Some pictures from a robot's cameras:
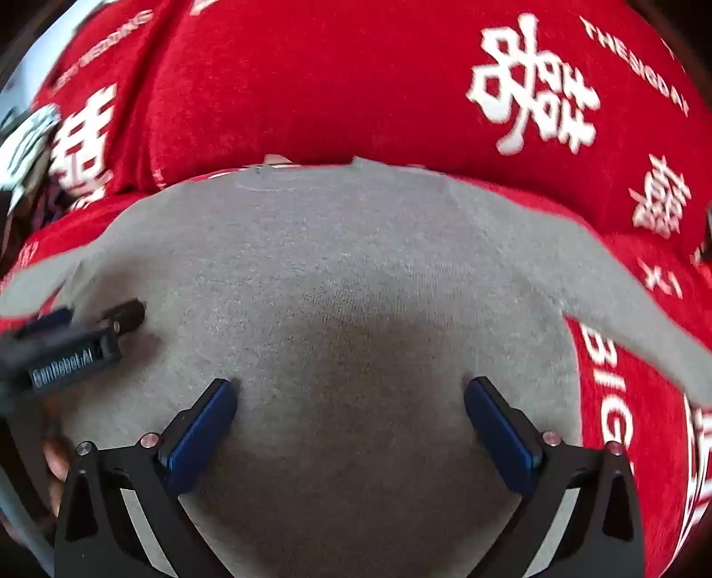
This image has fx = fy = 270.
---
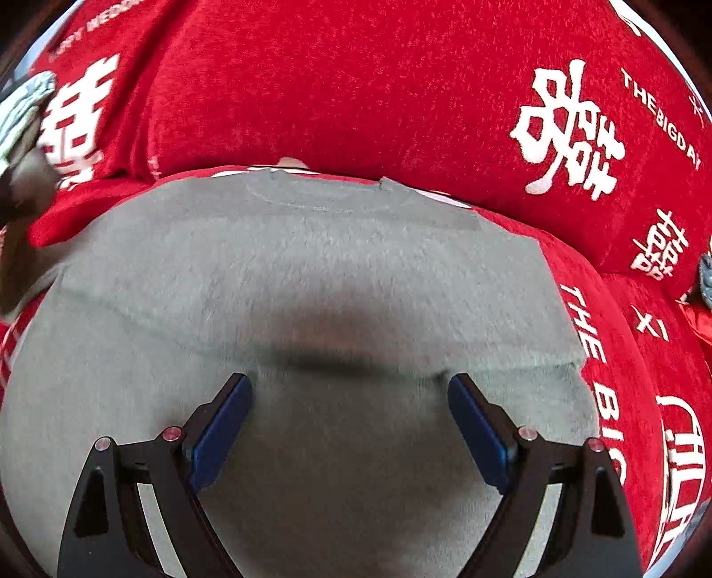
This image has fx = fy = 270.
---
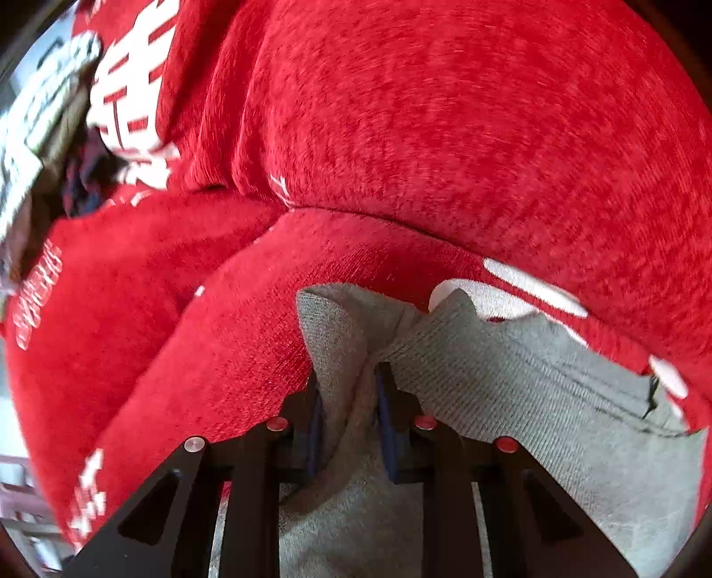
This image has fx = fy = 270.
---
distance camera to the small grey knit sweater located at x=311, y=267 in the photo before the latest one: 17.2 centimetres
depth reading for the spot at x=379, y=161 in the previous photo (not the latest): 27.7 centimetres
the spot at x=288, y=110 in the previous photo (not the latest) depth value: 23.7 centimetres
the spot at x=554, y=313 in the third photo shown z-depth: 15.3 centimetres
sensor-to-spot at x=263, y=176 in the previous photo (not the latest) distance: 26.7 centimetres
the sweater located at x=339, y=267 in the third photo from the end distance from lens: 16.5 centimetres
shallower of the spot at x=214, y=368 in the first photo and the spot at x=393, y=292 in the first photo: the spot at x=214, y=368 in the first photo
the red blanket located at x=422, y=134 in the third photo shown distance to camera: 10.8 centimetres
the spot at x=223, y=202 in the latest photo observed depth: 25.0 centimetres
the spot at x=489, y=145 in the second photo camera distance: 22.8 centimetres
